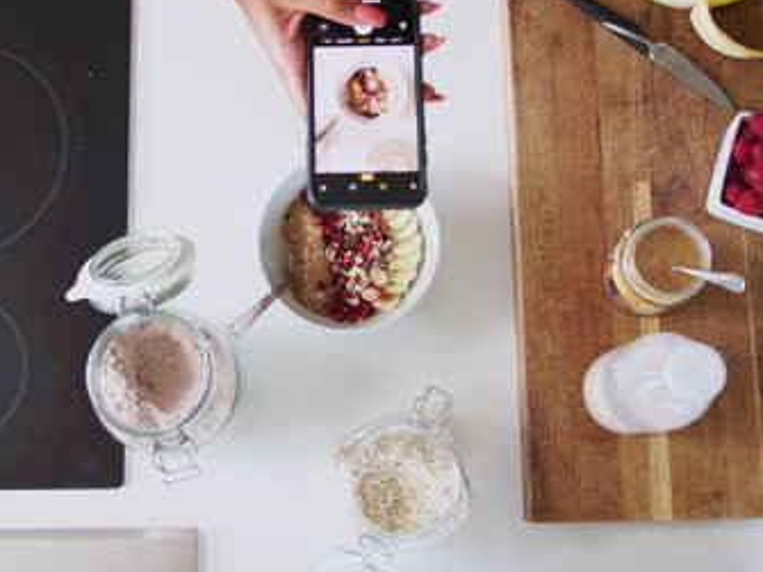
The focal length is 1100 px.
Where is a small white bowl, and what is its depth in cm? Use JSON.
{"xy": [281, 258], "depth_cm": 92.9}
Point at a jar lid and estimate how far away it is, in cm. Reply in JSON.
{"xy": [135, 272], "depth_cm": 90.5}
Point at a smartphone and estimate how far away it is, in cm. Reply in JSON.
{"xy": [367, 110], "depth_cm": 89.5}
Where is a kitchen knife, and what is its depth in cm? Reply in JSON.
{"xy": [652, 48], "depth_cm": 96.9}
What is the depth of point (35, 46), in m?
1.004
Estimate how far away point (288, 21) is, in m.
0.950
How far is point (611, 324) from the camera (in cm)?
95.4
